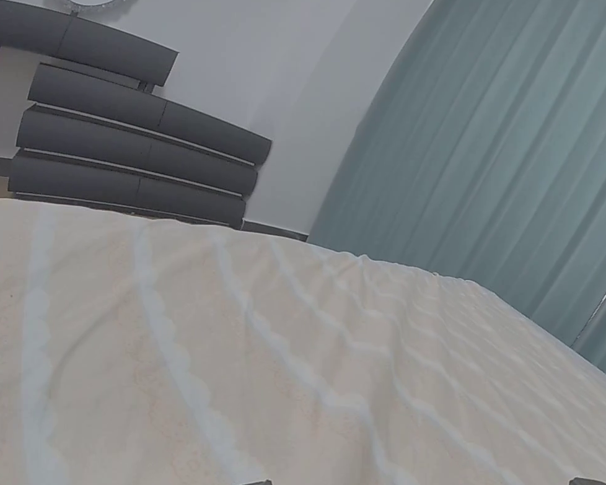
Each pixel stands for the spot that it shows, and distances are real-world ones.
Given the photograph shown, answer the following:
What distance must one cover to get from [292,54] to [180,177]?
0.843 meters

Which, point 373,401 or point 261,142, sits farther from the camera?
point 261,142

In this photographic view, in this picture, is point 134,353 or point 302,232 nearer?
point 134,353

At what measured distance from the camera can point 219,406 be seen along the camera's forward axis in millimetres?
157

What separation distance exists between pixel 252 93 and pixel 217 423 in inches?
73.29

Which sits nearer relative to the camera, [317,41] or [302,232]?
[317,41]

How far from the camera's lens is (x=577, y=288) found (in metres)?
0.968

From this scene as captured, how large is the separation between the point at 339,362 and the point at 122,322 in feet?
0.488

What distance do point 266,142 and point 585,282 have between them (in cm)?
171.1

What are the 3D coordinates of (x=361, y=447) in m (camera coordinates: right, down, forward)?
(0.025, 0.107, 0.147)

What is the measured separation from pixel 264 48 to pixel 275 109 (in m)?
0.326

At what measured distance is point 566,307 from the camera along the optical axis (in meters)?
0.987

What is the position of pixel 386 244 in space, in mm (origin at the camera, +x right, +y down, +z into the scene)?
(462, 2, 1798)

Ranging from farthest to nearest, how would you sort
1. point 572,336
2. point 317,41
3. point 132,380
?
1. point 317,41
2. point 572,336
3. point 132,380

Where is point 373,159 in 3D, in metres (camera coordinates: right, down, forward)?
(0.400, -0.508, 1.950)

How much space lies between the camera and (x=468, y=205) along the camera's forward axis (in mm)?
1442

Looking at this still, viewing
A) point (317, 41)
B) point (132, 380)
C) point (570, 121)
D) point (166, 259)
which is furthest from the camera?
point (317, 41)

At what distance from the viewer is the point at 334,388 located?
0.198m

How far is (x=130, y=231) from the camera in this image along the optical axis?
279 millimetres

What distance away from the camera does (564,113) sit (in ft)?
3.732

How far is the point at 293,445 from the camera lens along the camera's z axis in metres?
0.143

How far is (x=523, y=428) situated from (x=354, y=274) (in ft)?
0.966

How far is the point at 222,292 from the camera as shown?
0.890ft
